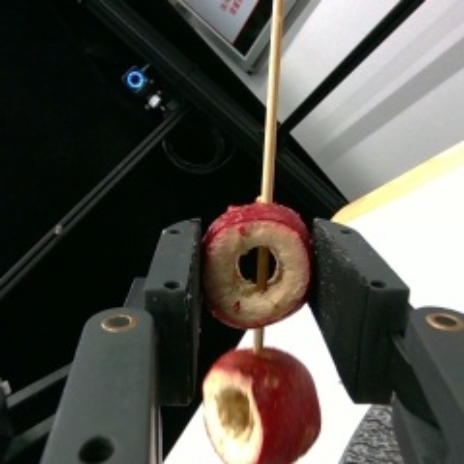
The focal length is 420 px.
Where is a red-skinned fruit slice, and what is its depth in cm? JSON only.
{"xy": [261, 410], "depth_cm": 9.7}
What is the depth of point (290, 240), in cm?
10.3
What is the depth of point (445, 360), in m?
0.060
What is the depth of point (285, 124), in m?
1.382
